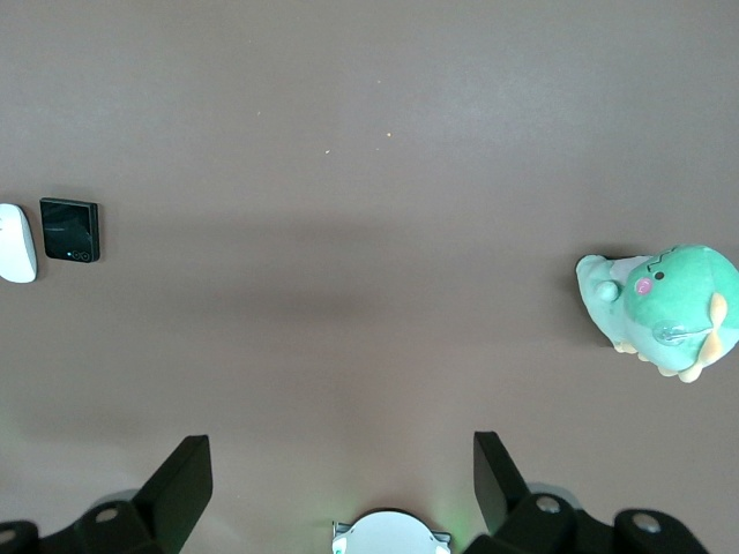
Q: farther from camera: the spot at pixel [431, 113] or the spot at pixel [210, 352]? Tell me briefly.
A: The spot at pixel [210, 352] is more distant.
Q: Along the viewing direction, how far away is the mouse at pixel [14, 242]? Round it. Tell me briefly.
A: About 61cm from the camera.
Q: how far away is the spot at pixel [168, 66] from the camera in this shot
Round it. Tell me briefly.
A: Somewhere near 56cm.
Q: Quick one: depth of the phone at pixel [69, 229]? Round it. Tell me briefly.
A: Roughly 61cm from the viewpoint.
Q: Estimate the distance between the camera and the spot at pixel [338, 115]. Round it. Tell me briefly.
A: It's about 56cm away.
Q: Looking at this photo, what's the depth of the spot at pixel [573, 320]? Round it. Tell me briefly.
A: Close to 60cm.
